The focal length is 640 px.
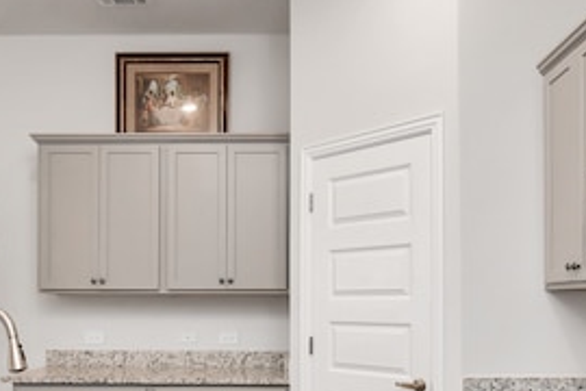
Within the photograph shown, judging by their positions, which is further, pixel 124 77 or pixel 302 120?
pixel 124 77

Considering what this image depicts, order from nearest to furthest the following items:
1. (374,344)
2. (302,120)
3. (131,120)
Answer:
(374,344) → (302,120) → (131,120)

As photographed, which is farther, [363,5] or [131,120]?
[131,120]

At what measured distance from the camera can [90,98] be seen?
4.26 m

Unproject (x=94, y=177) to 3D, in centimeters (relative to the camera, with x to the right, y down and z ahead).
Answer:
(-119, -9, 388)

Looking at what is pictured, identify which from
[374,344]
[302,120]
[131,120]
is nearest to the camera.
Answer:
[374,344]

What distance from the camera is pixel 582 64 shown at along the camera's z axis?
7.89 ft

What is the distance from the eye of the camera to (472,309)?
266cm

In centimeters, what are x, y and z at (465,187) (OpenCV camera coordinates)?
(73, -2, 275)

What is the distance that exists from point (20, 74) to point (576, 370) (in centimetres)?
370

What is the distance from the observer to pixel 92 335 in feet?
13.1

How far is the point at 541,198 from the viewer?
274cm

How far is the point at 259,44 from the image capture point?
4.34 m

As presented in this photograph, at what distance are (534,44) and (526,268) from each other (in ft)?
3.12

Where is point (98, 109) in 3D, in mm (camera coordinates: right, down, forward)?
(-1254, -525, 4248)

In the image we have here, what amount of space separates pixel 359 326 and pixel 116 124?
7.06ft

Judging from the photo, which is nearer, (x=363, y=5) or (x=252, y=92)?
(x=363, y=5)

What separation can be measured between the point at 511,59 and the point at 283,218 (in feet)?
5.02

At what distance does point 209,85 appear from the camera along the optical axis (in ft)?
13.9

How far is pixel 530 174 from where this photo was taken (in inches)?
109

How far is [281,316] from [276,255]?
0.46 metres

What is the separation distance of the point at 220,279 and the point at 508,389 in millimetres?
1810

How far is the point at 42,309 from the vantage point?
400 cm
